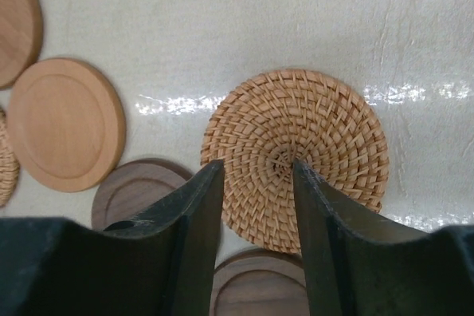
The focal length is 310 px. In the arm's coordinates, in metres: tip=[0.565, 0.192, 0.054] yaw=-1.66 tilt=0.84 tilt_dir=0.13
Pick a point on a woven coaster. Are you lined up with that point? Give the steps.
Woven coaster: at (284, 116)
Going straight down, the gripper lands at: (272, 157)
Error right in the image ≈ 0.007 m
Error up in the image ≈ 0.024 m
Image right, in the arm's axes = (cos(yaw), sin(yaw)) = (cos(-1.66), sin(-1.66)) = (-0.089, -0.996)
Image up, in the arm's axes = (-sin(yaw), cos(yaw)) = (0.996, -0.089)
Move = error right × image right + error up × image up = 0.007 × (-0.089, -0.996) + 0.024 × (0.996, -0.089) = (0.023, -0.009) m
Goal = tip + move = (0.565, 0.192) + (0.023, -0.009) = (0.588, 0.183) m
Length of the move = √(0.023² + (-0.009)²) = 0.025 m
Lined up (within 0.02 m)? 0.025 ≥ 0.02, so no
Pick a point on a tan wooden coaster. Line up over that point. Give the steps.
Tan wooden coaster: at (66, 122)
Going straight down, the gripper lands at: (272, 157)
Error right in the image ≈ -0.138 m
Error up in the image ≈ 0.019 m
Image right, in the arm's axes = (cos(yaw), sin(yaw)) = (cos(-1.66), sin(-1.66)) = (-0.089, -0.996)
Image up, in the arm's axes = (-sin(yaw), cos(yaw)) = (0.996, -0.089)
Move = error right × image right + error up × image up = -0.138 × (-0.089, -0.996) + 0.019 × (0.996, -0.089) = (0.031, 0.136) m
Goal = tip + move = (0.565, 0.192) + (0.031, 0.136) = (0.596, 0.328) m
Length of the move = √(0.031² + 0.136²) = 0.139 m
Already lined up (within 0.02 m)? 0.139 ≥ 0.02, so no
